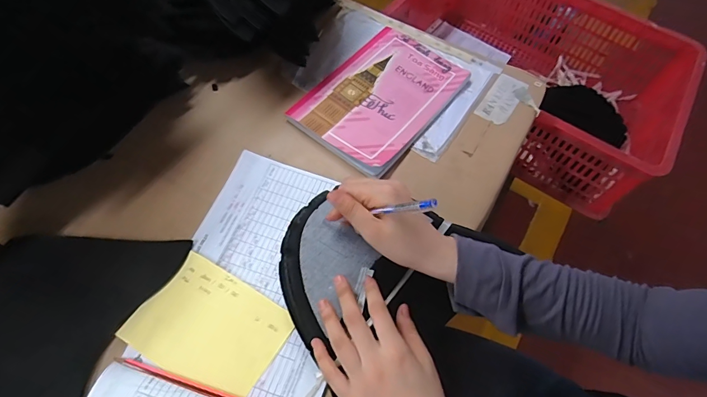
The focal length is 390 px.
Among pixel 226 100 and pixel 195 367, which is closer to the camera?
pixel 195 367

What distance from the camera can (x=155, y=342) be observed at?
41.6 cm

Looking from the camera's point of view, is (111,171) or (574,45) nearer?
(111,171)

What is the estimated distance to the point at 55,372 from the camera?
406mm

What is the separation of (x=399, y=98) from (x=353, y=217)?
278 millimetres

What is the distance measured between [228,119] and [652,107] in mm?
959

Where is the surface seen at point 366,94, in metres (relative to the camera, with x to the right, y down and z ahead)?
(0.020, -0.153, 0.571)

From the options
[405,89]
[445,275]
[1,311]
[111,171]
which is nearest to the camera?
[445,275]

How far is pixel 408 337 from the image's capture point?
0.360 metres

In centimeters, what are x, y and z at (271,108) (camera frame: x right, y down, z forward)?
(-12.1, -13.4, 58.4)

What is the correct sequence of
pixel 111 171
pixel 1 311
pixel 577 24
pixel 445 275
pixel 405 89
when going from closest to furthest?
1. pixel 445 275
2. pixel 1 311
3. pixel 111 171
4. pixel 405 89
5. pixel 577 24

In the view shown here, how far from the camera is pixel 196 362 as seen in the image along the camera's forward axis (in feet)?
1.334

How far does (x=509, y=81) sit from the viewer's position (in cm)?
60.2

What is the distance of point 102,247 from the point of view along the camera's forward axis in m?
0.466

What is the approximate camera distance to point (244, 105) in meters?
0.583

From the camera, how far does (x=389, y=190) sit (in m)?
0.363

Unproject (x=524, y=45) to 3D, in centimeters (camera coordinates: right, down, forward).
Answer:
(44.5, -40.0, 98.3)

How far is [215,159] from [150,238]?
0.437ft

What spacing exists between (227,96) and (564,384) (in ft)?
2.047

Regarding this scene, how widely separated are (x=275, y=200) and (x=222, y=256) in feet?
0.304

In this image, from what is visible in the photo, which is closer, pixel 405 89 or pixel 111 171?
pixel 111 171

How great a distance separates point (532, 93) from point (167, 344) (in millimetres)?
598

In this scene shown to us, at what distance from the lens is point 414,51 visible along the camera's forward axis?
2.003 ft
